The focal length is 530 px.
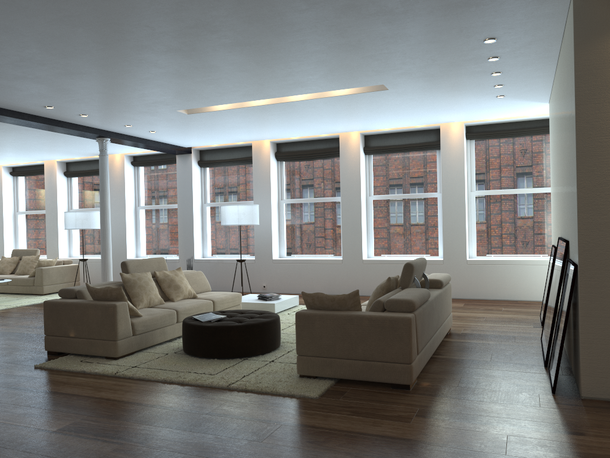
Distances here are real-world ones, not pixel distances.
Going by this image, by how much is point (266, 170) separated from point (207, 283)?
3355mm

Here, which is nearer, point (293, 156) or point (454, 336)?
point (454, 336)

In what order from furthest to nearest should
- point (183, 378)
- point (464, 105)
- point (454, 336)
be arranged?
point (464, 105), point (454, 336), point (183, 378)

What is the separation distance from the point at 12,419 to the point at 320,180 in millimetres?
7438

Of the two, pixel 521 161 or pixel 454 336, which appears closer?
pixel 454 336

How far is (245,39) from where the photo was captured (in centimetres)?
471

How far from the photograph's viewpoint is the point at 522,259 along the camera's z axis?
872 centimetres

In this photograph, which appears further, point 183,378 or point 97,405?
point 183,378

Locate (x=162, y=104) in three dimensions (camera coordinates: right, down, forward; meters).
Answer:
(-1.91, -1.67, 7.11)

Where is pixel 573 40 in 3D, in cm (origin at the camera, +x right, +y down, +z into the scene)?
(199, -139, 392)

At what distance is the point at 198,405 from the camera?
3.96 m

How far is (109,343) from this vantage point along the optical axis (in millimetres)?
5329

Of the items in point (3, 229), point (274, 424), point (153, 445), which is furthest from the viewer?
point (3, 229)

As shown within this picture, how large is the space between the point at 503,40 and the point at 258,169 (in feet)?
20.6

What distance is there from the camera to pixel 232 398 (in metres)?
4.10

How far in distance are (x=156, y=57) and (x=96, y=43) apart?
0.59 metres

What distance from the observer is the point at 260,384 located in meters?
4.38

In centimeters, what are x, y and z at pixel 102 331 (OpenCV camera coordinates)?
(-205, 104, 536)

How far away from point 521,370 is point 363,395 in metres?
1.58

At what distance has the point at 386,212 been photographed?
9.88 meters

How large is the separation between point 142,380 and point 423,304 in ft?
8.51

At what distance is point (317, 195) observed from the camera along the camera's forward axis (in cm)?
1044

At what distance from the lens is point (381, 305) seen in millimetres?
4454
